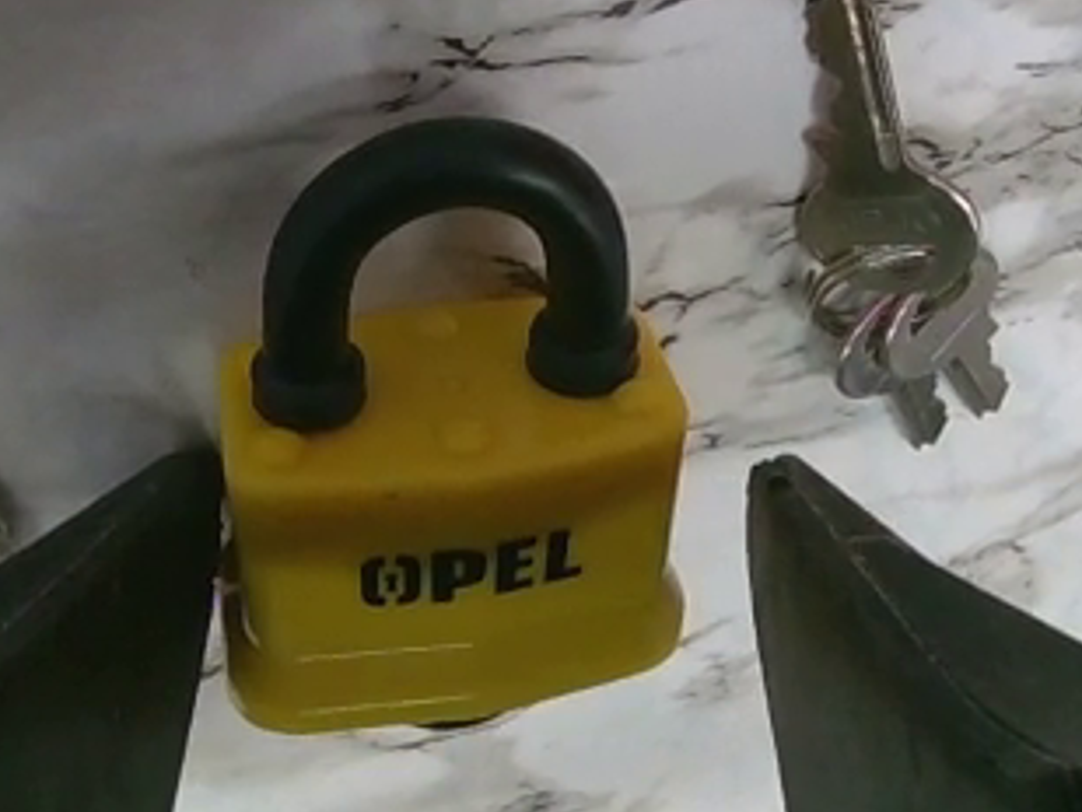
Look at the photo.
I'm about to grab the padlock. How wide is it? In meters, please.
0.043
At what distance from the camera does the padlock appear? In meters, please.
0.125
